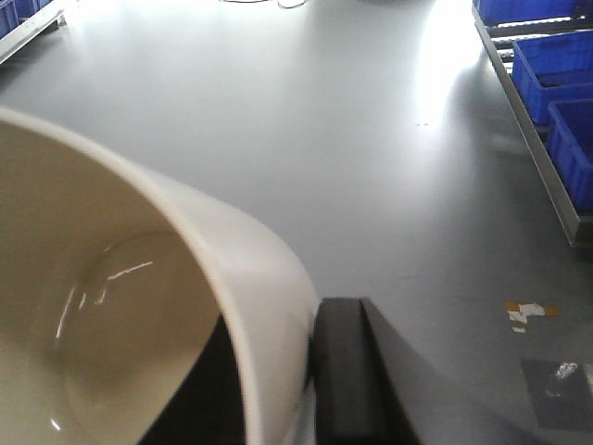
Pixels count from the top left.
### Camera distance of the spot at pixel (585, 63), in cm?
about 181.5 cm

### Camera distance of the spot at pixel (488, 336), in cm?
about 122.9 cm

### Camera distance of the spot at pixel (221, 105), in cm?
about 212.9 cm

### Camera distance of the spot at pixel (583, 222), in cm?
about 123.2 cm

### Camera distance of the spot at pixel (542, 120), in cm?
about 156.6 cm

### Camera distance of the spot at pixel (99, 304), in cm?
about 15.9 cm

